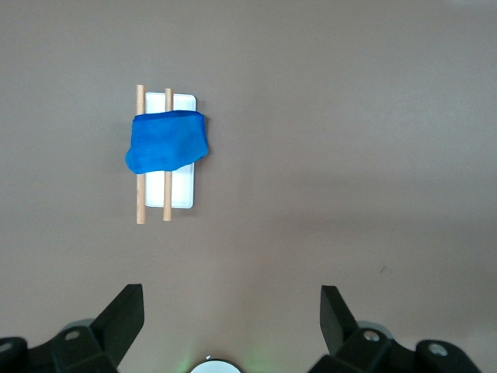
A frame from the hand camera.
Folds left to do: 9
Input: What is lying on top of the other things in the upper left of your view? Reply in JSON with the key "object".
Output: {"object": "cloth"}
Input: Where does the bright blue towel @ 167,141 sit, left or right, with respect to the gripper? Tell me briefly.
Output: Should be left.
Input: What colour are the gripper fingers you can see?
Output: The gripper fingers are black.
Input: Up or down in my own frame, to aim at the bright blue towel @ 167,141? Answer in a sentence.
Output: That's a move up.
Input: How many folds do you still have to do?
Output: I still have 9 folds to do.
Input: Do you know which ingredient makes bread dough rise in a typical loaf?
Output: Yeast
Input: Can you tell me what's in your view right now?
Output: I see a blue cloth draped over two wooden sticks and a white rectangular object on a plain greyish-brown surface, with two black gripper fingers at the bottom of the view.
